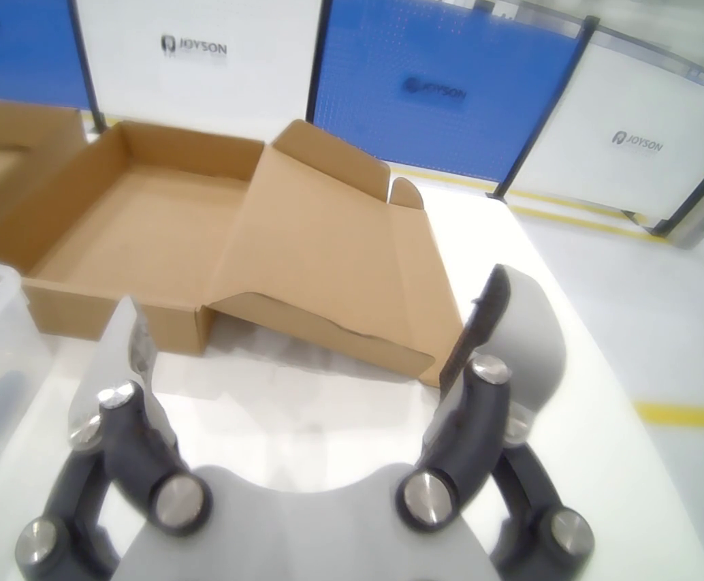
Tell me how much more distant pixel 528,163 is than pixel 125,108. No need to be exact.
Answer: Close to 53 centimeters.
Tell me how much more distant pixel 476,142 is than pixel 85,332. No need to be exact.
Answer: Close to 207 centimeters.
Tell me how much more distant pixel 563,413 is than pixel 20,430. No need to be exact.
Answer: Close to 14 centimeters.
